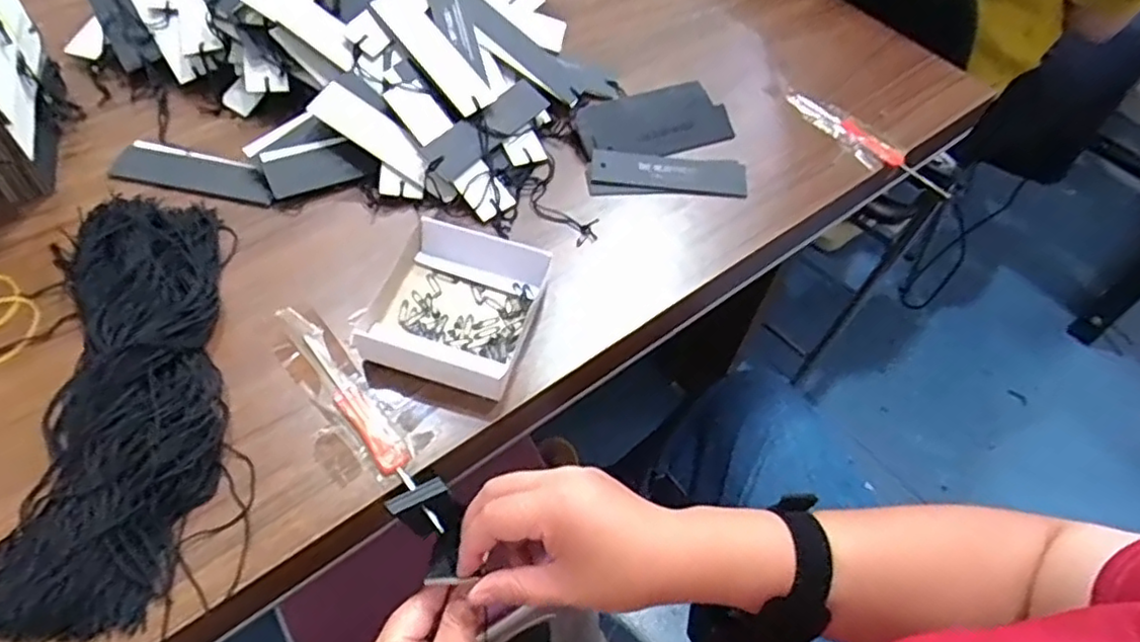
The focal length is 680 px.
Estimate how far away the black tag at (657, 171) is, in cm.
54.9
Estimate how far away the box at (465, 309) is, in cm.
44.5
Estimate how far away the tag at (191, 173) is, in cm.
50.9
